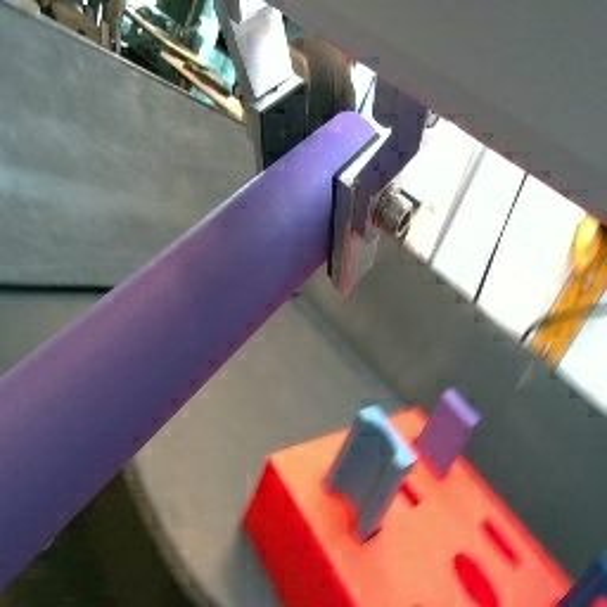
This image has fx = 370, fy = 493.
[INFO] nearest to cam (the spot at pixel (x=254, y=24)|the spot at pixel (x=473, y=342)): The spot at pixel (x=254, y=24).
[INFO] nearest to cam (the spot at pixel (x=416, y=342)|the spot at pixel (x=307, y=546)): The spot at pixel (x=307, y=546).
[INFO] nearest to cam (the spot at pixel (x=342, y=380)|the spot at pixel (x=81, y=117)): The spot at pixel (x=81, y=117).
